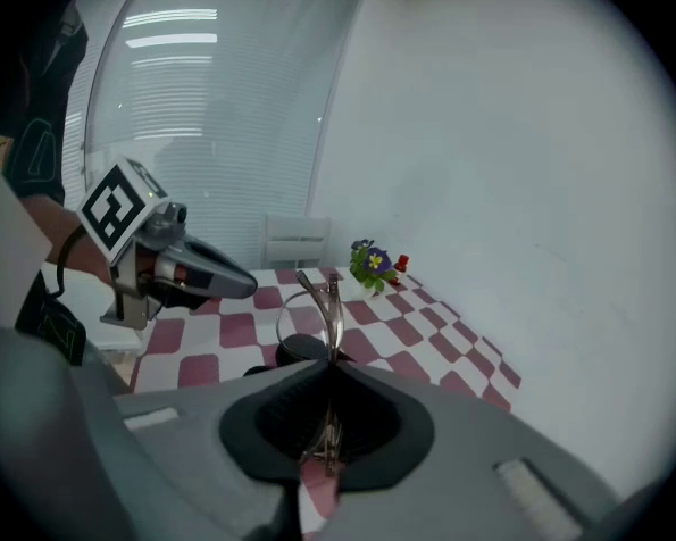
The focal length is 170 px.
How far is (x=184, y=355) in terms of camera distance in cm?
19.7

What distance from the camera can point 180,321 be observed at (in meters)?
0.24

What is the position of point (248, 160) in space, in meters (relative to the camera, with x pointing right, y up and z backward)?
(-0.377, 0.469, -0.610)

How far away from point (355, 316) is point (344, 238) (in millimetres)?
696

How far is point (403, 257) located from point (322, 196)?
52.7 cm

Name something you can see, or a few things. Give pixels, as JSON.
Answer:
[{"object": "thin wire-framed glasses", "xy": [327, 302]}]

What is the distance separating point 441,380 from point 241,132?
1.02m

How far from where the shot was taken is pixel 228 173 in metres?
0.60

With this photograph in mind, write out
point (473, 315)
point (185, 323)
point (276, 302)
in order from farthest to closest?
point (473, 315), point (276, 302), point (185, 323)

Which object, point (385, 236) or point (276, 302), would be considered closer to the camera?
point (276, 302)

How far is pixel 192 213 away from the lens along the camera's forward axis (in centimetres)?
60.4

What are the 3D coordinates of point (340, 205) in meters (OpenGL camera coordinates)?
(0.013, 0.354, -0.898)

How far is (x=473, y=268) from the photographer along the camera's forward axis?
1.511 feet

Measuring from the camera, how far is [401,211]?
697 millimetres

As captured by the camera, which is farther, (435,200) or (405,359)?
(435,200)

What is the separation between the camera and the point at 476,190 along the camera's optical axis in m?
0.43

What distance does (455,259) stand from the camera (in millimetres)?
513

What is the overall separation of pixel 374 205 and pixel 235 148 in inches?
26.95
